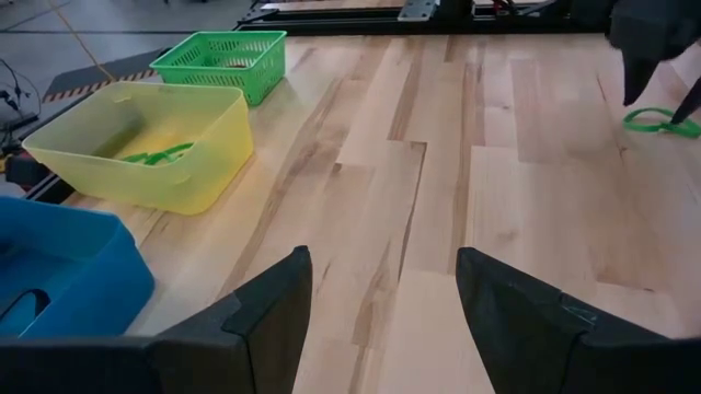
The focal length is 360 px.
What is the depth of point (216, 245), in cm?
30.2
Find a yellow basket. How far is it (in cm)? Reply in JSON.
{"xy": [139, 118], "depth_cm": 42.7}
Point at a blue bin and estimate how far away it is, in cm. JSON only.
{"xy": [69, 252], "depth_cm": 30.0}
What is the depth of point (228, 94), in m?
0.36
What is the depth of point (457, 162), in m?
0.34
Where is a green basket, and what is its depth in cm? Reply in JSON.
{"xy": [220, 58], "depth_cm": 53.3}
